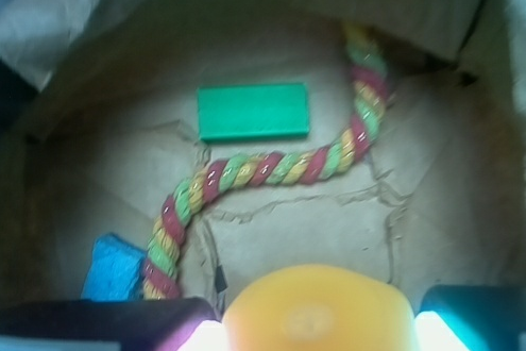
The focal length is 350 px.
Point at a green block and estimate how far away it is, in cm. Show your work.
Location: (242, 112)
Opposite edges: (199, 115), (307, 109)
Size in pixels = √((307 - 199)² + (115 - 109)²) = 108 px
Actual size ≈ 6.1 cm
Distance = focal length · actual size / size in pixels = 350 · 6.1 / 108 = 19.8 cm
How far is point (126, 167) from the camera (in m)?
0.204
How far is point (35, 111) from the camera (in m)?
0.169
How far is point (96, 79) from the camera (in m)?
0.183
